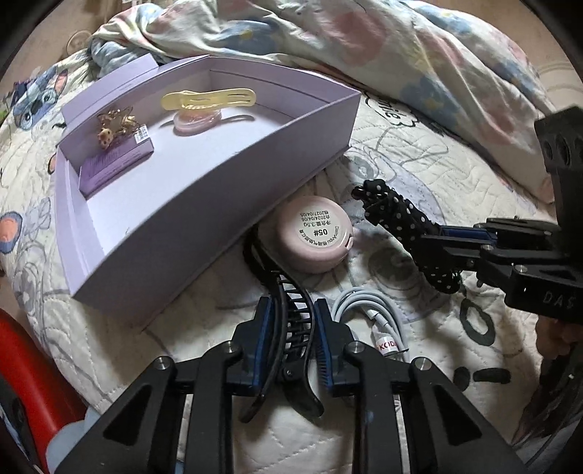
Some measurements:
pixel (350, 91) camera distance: 5.6 in
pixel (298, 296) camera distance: 5.0 in
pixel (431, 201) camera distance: 7.6 in
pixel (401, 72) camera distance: 9.8 in
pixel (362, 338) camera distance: 4.7 in
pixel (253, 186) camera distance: 4.6 in
